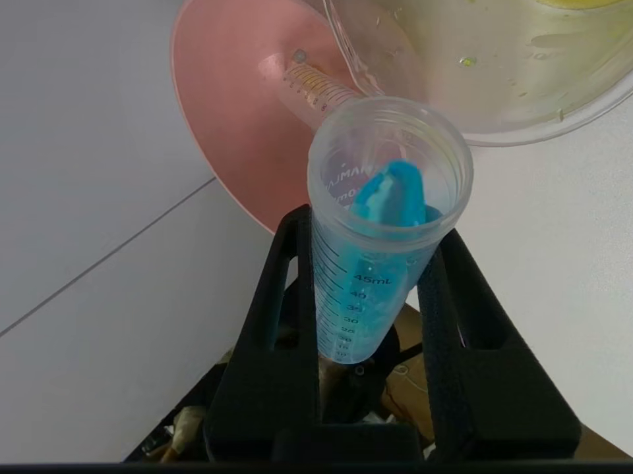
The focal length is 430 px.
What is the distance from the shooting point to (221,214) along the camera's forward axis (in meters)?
0.481

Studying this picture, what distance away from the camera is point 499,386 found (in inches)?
2.77

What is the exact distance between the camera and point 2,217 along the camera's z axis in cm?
27.1

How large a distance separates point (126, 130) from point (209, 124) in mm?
90

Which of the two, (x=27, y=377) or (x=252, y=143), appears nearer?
(x=252, y=143)

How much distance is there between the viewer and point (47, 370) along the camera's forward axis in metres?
0.379

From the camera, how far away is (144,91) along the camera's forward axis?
30.5 cm

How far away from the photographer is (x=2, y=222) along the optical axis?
0.895 feet

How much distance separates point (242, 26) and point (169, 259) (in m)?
0.281

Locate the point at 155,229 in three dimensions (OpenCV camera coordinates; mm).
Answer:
(-151, -7, 403)

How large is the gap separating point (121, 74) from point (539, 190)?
0.270 metres

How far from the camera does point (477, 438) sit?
2.51 inches

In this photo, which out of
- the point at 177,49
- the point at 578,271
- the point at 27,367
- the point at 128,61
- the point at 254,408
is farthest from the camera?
the point at 27,367

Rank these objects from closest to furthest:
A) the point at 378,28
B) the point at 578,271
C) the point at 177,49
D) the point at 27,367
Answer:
the point at 378,28
the point at 177,49
the point at 578,271
the point at 27,367

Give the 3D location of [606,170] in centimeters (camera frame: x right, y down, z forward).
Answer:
(14.0, -3.2, 20.0)

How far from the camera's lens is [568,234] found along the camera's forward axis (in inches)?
9.25

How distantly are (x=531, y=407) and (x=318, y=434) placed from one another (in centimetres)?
3.4

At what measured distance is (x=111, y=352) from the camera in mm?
444

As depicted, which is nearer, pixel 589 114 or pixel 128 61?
pixel 589 114

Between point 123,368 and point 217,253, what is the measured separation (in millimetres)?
162

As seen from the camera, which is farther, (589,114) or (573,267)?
(573,267)

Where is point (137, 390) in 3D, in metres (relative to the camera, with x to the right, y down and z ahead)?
(-0.217, 0.186, 0.522)

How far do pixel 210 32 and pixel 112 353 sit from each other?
0.356 metres
